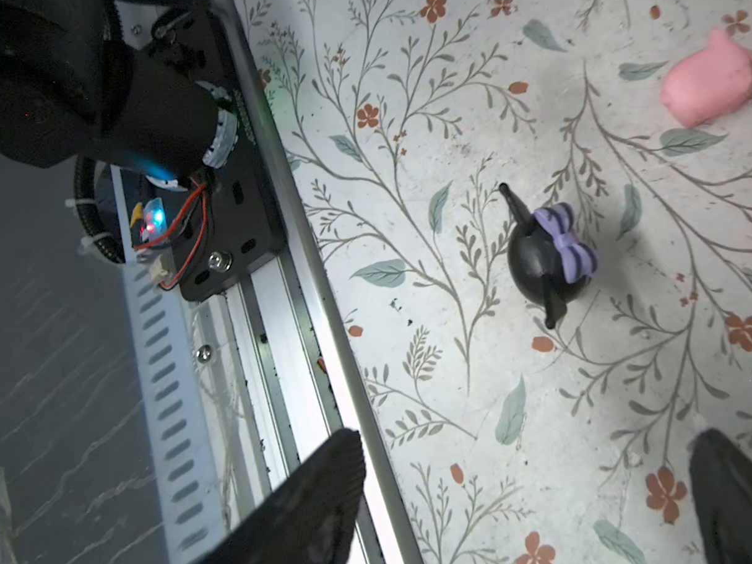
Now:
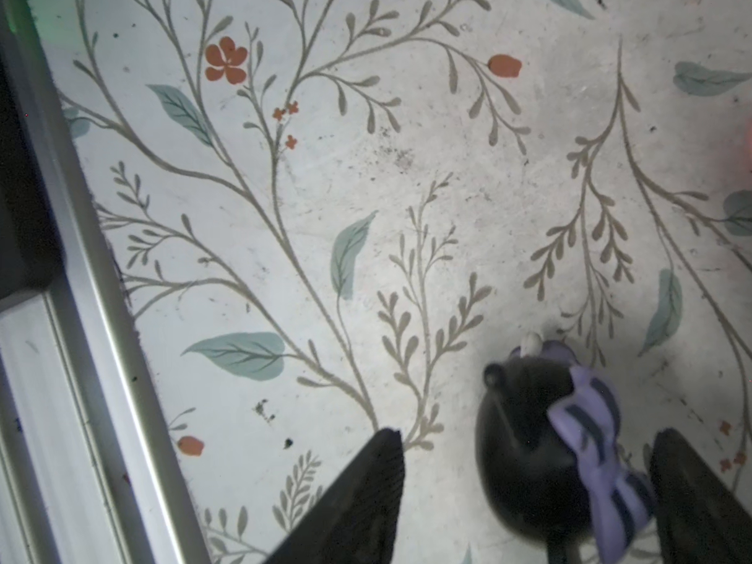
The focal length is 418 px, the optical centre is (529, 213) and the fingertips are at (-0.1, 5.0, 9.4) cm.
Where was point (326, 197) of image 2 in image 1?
[424, 178]
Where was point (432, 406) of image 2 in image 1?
[492, 288]
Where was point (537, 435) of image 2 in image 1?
[532, 231]
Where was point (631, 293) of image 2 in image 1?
[608, 202]
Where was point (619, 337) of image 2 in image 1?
[603, 230]
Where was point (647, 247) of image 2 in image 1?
[614, 173]
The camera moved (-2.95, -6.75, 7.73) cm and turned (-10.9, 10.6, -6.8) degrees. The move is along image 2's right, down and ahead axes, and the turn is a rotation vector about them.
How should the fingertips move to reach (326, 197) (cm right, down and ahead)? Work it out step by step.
Match in image 1: (424, 178)
Lens distortion: small
Corrected for the turn = (424, 178) rotated by (10.9, -10.6, 6.8) degrees = (341, 72)
Parallax in y = 72 - 197 = -125 px
Pixels from centre = 72 - 213 = -141 px
Depth = (focal length * move down - pixels from centre * move ahead) / parallax = (418 * (-6.75) - (-141) * 7.73) / (-125) = (-2821.5 - (-1089.93)) / (-125) = -1731.57 / (-125) = 13.9 cm
Right of the camera = (x - centre x) * depth / focal length = (326 - 529) * 13.9 / 418 = -6.8 cm
Down from the camera = (y - centre y) * depth / focal length = (197 - 213) * 13.9 / 418 = -0.5 cm
Offset = (right, down, depth) - fingertips = (-6.8, -0.5, 13.9) - (-0.1, 5.0, 9.4) = (-6.7, -5.5, 4.5) cm
Between the fingers? no
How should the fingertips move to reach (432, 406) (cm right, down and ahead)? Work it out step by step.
Match in image 1: (492, 288)
Lens distortion: small
Corrected for the turn = (492, 288) rotated by (10.9, -10.6, 6.8) degrees = (409, 199)
Parallax in y = 199 - 406 = -207 px
Pixels from centre = 199 - 213 = -14 px
Depth = (focal length * move down - pixels from centre * move ahead) / parallax = (418 * (-6.75) - (-14) * 7.73) / (-207) = (-2821.5 - (-108.22)) / (-207) = -2713.28 / (-207) = 13.1 cm
Right of the camera ≈ -3.0 cm
Down from the camera ≈ 5.7 cm
Offset = (right, down, depth) - fingertips = (-3.0, 5.7, 13.1) - (-0.1, 5.0, 9.4) = (-2.9, 0.7, 3.7) cm
Between the fingers? no
